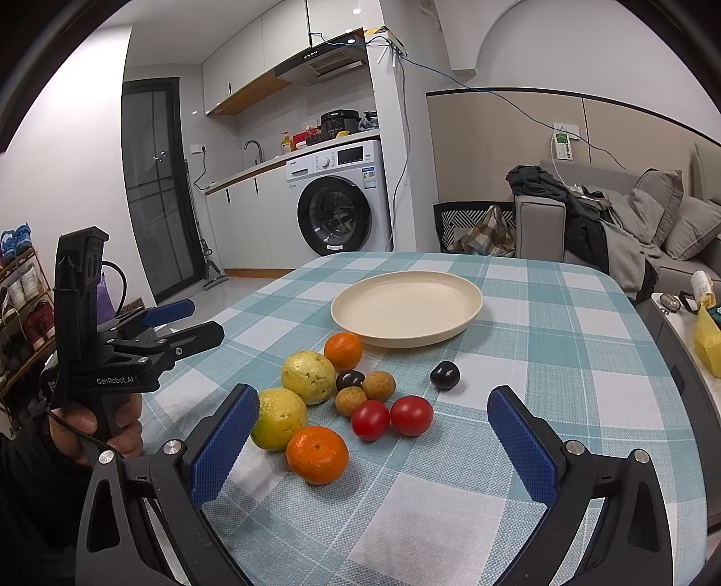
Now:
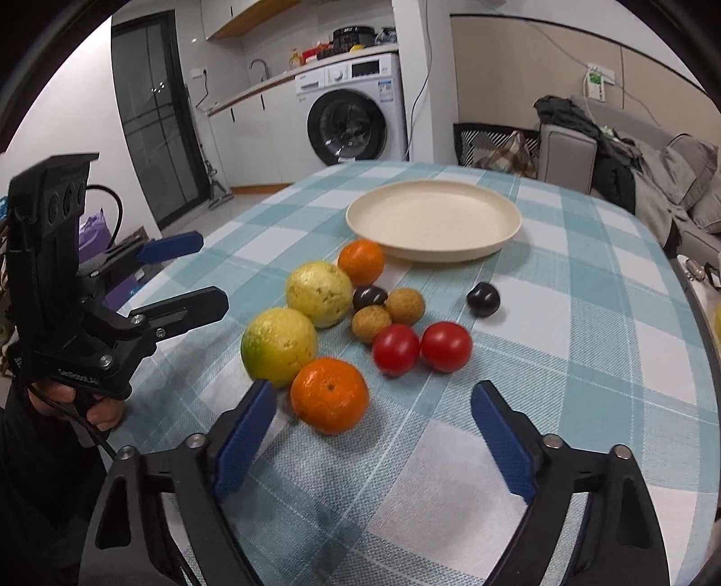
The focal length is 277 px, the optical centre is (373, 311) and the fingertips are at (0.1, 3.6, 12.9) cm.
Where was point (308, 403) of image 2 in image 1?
[300, 458]
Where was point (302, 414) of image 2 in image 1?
[295, 468]
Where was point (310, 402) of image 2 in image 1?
[301, 457]
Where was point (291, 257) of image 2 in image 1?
[284, 345]
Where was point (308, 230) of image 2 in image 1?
[298, 321]
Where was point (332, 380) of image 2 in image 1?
[318, 441]
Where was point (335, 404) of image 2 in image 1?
[320, 459]
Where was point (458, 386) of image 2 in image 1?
[423, 446]
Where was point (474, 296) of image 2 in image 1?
[436, 374]
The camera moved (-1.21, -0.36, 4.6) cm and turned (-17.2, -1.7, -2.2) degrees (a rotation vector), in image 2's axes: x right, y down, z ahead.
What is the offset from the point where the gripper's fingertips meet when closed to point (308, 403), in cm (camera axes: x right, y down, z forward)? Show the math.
Same point in image 1: (300, 458)
Lens distortion: too large to triangulate
Estimated depth ≈ 12.8 cm
Right of the camera ≈ -3.2 cm
Down from the camera ≈ 4.5 cm
Offset = (right, down, depth) - fingertips = (-3.2, 4.5, 12.8) - (0.1, 3.6, 12.9) = (-3.3, 0.9, -0.1) cm
Between the fingers? maybe
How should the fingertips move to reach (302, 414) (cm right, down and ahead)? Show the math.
Same point in image 1: (295, 468)
Lens distortion: too large to triangulate
Estimated depth ≈ 13.0 cm
Right of the camera ≈ -3.6 cm
Down from the camera ≈ 5.2 cm
Offset = (right, down, depth) - fingertips = (-3.6, 5.2, 13.0) - (0.1, 3.6, 12.9) = (-3.7, 1.6, 0.1) cm
Between the fingers? maybe
